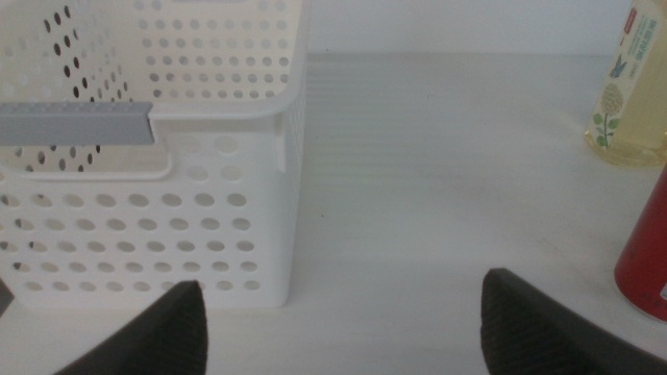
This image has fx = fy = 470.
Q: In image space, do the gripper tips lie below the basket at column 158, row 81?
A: Yes
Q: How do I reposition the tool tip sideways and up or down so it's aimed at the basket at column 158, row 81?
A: 6.5 inches to the left and 0.3 inches up
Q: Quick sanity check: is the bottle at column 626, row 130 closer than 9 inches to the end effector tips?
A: No
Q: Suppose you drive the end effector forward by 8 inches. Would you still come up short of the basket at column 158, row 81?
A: Yes
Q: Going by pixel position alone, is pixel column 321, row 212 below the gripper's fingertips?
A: No
